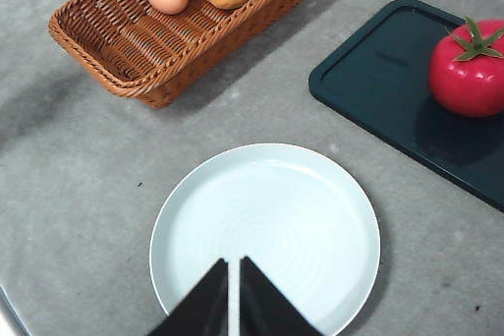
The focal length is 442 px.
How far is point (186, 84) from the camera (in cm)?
47.9
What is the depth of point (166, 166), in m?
0.44
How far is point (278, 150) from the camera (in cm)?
40.4
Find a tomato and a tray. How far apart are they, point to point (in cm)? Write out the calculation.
Tomato: pixel (481, 69), depth ~ 34.5 cm
Tray: pixel (401, 78), depth ~ 43.3 cm
Gap across the image ~ 3.0 cm
Depth gap = 43.3 - 34.5 = 8.8 cm
Straight-line distance = sqrt(gap across the image**2 + depth gap**2) = sqrt(3.0**2 + 8.8**2) = 9.3 cm
